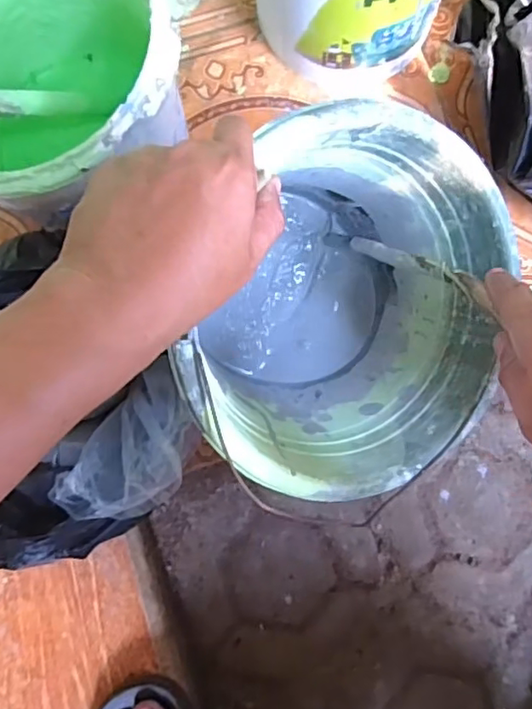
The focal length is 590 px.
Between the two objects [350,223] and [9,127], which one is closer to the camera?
[350,223]

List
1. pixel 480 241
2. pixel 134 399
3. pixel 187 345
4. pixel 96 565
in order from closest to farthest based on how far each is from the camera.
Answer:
pixel 187 345 → pixel 480 241 → pixel 134 399 → pixel 96 565

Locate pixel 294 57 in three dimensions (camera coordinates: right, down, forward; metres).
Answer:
(0.029, -0.280, 0.542)

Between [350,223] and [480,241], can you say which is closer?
[480,241]

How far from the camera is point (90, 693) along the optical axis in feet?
1.764

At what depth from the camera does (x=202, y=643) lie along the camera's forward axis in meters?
0.561

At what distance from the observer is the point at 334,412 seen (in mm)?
467

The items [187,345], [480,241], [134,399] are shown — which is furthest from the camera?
[134,399]

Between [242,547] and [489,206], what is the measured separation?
374 millimetres

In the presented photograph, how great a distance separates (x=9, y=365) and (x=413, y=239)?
1.069ft

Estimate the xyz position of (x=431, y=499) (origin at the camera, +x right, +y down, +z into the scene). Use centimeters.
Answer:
(15.9, 13.7, 55.8)

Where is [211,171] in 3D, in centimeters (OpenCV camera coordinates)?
(-2.4, -8.5, 27.1)

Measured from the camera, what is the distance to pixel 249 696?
0.561 meters

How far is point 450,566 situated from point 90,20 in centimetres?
59.7

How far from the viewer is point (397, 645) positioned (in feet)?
1.809

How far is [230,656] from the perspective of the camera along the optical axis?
559mm

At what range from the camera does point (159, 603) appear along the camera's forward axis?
1.797 ft

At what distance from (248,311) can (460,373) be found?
7.27 inches

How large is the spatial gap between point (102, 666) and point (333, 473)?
31.1cm

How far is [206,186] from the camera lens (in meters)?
0.270

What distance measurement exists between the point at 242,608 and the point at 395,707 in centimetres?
16.7

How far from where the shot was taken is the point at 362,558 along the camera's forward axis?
562 millimetres

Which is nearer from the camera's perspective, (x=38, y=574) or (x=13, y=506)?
(x=13, y=506)
